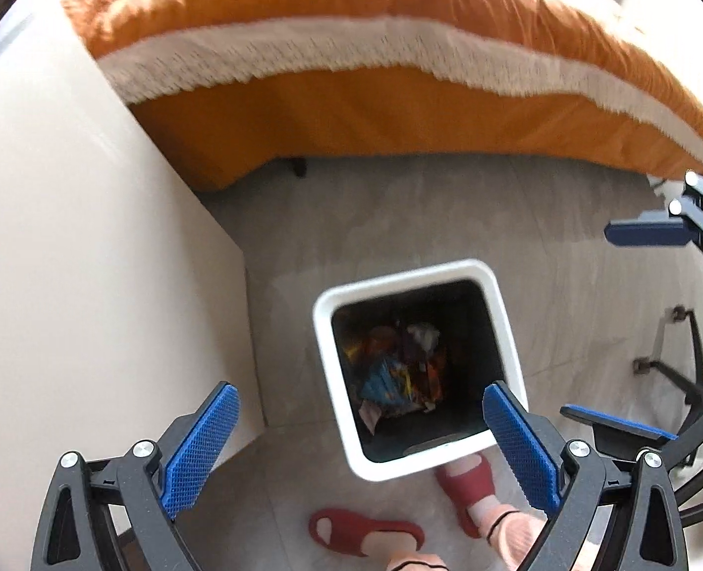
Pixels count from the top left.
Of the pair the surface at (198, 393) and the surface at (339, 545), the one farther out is the surface at (339, 545).
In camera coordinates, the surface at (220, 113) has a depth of 14 inches.
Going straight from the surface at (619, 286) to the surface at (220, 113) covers 41 inches.
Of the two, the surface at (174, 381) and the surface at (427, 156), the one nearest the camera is the surface at (174, 381).
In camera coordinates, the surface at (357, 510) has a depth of 20 inches.
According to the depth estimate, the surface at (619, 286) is 25 inches from the camera.
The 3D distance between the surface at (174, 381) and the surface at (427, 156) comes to 29 inches.
